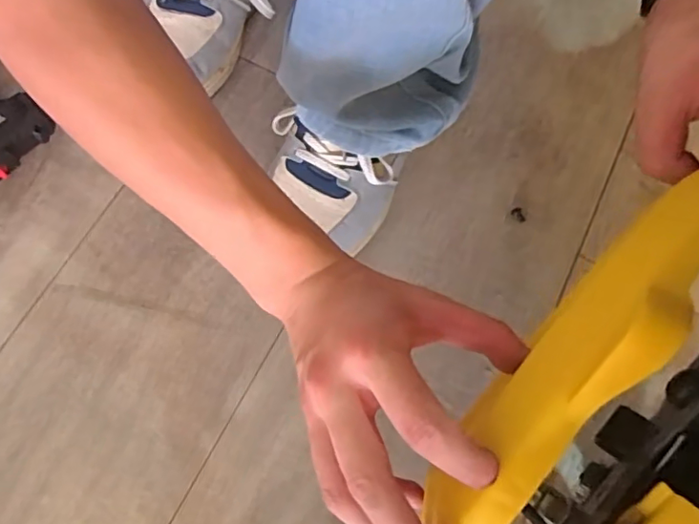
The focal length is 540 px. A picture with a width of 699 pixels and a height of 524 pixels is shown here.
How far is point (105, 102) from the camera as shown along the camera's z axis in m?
0.25

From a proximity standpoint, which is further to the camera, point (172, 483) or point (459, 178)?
point (459, 178)

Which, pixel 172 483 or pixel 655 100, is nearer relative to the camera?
pixel 655 100

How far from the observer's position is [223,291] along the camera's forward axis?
1.556 ft

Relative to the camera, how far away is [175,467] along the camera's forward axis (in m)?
0.42

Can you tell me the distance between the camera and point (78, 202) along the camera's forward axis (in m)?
0.48

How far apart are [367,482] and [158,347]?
27.1cm

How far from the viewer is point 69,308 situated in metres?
0.45

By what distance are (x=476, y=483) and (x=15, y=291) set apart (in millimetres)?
404

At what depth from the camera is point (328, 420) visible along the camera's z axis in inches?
9.95

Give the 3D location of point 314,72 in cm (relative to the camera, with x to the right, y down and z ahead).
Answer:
(-2.6, -13.5, 38.0)

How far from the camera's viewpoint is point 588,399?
0.25 meters

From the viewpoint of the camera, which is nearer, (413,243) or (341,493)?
(341,493)

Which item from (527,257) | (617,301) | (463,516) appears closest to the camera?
(463,516)

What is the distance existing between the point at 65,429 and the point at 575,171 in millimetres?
525

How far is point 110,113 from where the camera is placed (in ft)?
0.84

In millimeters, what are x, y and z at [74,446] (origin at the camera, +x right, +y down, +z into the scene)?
(-223, 149, 413)

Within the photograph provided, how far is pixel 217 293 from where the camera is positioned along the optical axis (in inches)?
18.61

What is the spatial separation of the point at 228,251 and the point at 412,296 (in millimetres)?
105

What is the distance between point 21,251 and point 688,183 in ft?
1.62

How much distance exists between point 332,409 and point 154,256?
0.29 metres

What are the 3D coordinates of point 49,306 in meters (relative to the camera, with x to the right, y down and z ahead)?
(-0.265, 0.040, 0.443)

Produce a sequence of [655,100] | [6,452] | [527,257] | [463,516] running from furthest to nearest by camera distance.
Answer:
[527,257], [6,452], [655,100], [463,516]
